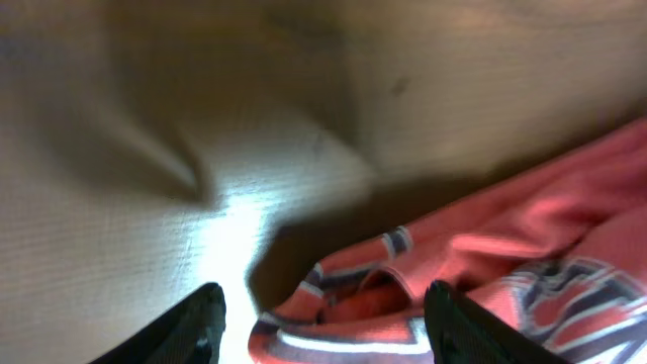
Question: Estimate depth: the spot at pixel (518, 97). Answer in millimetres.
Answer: Roughly 138 mm.

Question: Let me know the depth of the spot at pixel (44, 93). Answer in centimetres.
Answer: Roughly 9.4 cm.

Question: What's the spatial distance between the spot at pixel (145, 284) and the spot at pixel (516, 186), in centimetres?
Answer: Roughly 16.1 cm.

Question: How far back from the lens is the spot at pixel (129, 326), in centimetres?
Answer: Roughly 12.4 cm.

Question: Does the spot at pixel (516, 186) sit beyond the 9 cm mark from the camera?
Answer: Yes.

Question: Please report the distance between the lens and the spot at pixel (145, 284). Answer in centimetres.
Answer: Roughly 12.1 cm.

